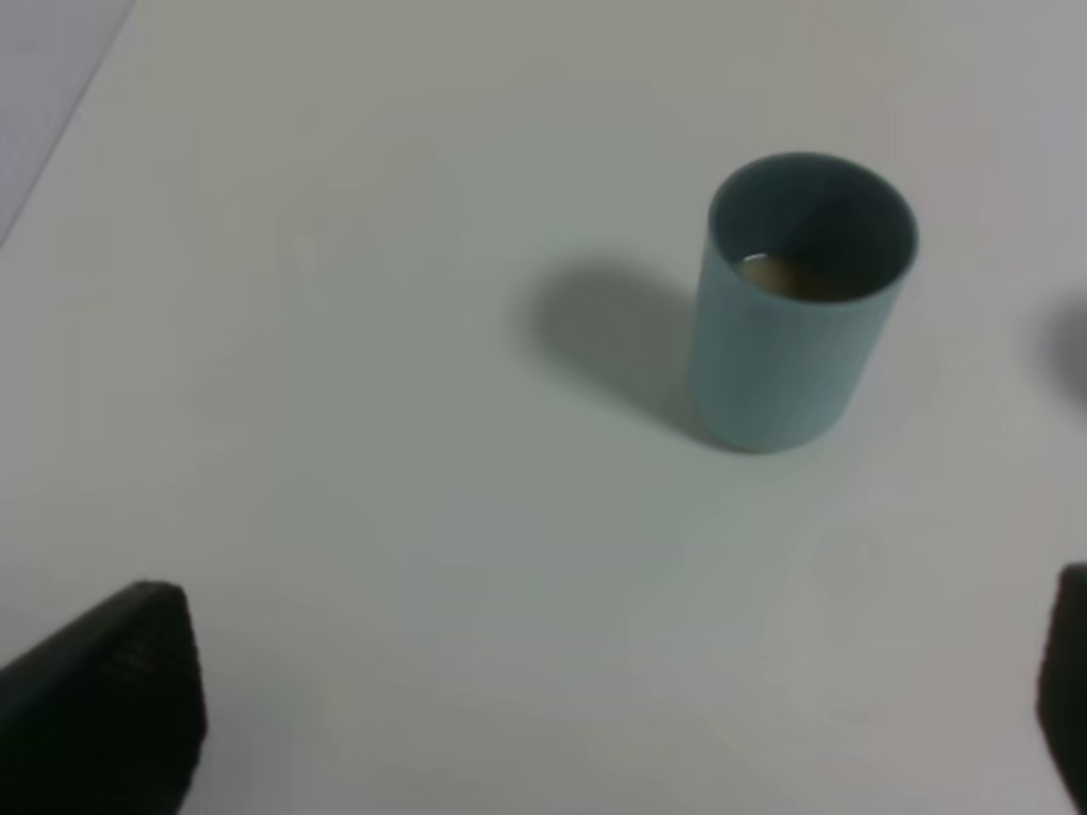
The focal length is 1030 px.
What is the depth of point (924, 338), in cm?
42.3
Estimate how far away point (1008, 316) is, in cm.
43.0
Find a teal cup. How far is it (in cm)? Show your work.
Location: (783, 343)
Opposite edges: (718, 440), (845, 159)
Apparent size = sqrt((845 - 718)**2 + (440 - 159)**2) = 308 px
Actual size ~ 11.0 cm
Distance from the camera = focal length * actual size / apparent size = 1030 * 11.0 / 308 = 36.8 cm
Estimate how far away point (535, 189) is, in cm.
48.4
